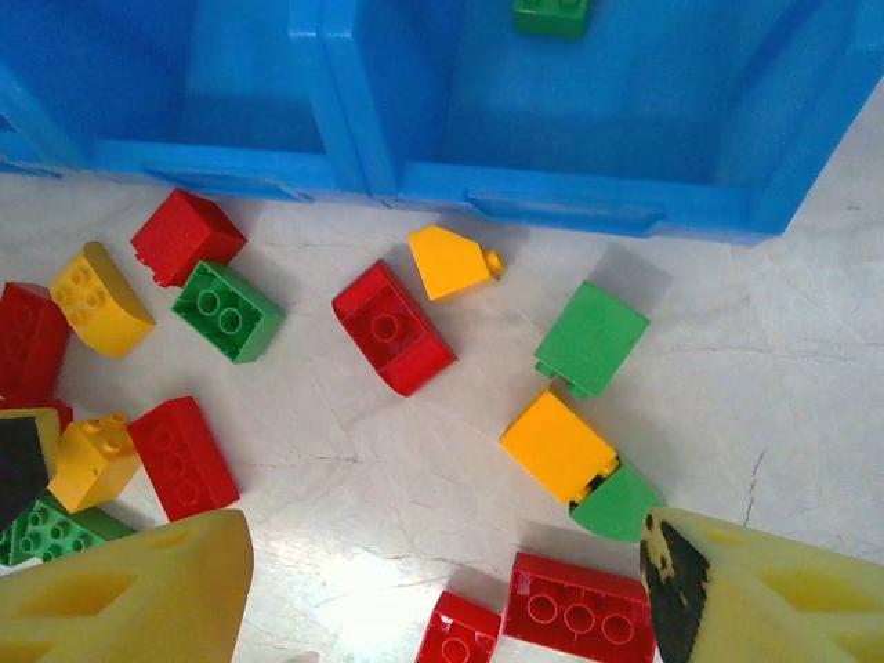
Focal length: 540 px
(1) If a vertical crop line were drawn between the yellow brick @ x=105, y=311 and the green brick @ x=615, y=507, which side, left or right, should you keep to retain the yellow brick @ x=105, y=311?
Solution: left
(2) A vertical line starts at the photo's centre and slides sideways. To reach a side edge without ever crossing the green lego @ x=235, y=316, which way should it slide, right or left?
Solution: right
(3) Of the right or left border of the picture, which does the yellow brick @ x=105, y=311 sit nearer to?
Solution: left
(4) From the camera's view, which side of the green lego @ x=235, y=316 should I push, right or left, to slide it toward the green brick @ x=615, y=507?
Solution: left
